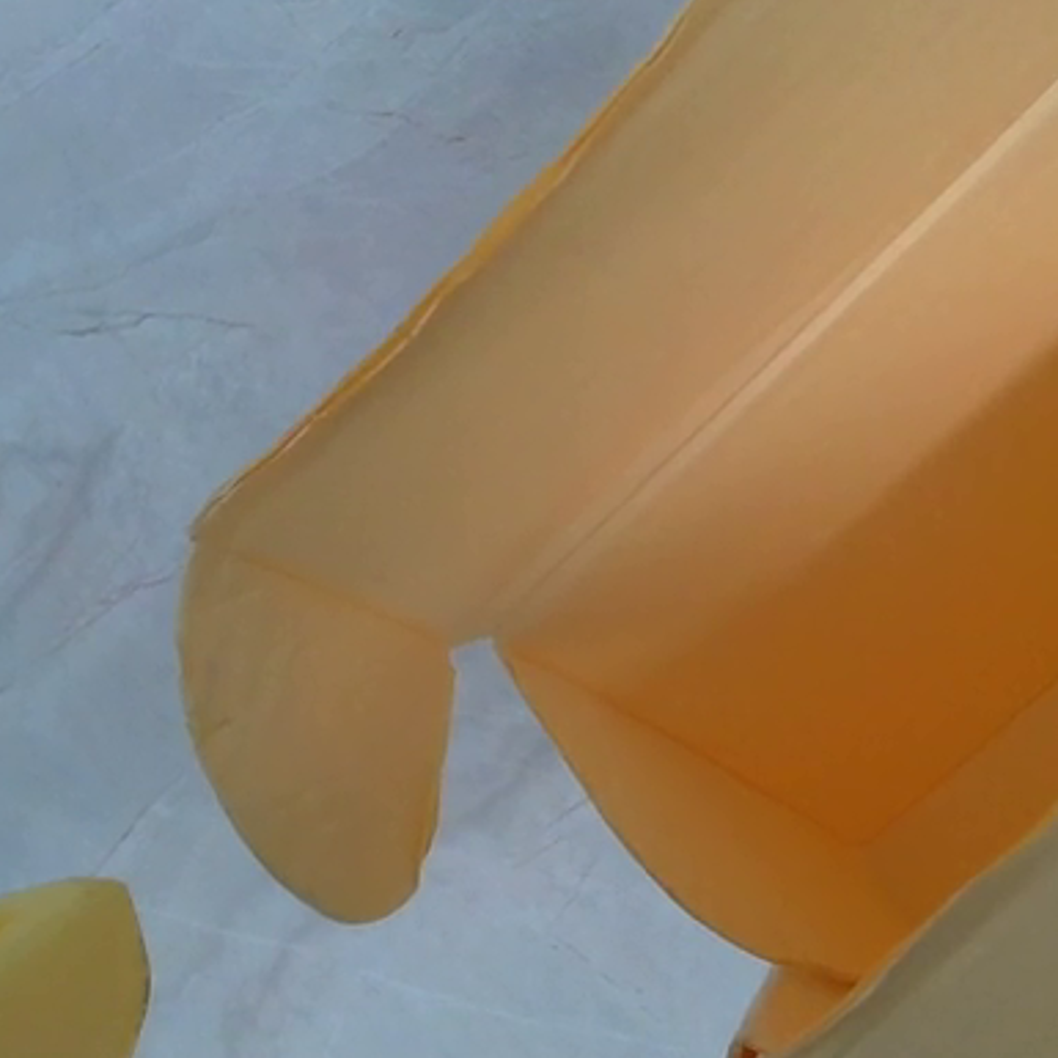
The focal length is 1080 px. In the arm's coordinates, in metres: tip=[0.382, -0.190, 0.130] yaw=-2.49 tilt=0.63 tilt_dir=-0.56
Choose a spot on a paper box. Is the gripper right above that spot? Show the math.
Paper box: at (1034, 262)
Spot straight below the gripper: (773, 808)
Offset right in the image ≈ 0.041 m
Offset up in the image ≈ 0.074 m
Image right, in the arm's axes = (cos(yaw), sin(yaw)) = (cos(-2.49), sin(-2.49)) = (-0.795, -0.606)
Image up, in the arm's axes = (-sin(yaw), cos(yaw)) = (0.606, -0.795)
Move = offset right × image right + offset up × image up = 0.041 × (-0.795, -0.606) + 0.074 × (0.606, -0.795) = (0.012, -0.084) m
Target = tip + move = (0.382, -0.190) + (0.012, -0.084) = (0.394, -0.274) m
Length of the move = √(0.012² + (-0.084)²) = 0.085 m
Lined up (within 0.02 m)? 0.085 ≥ 0.02, so no
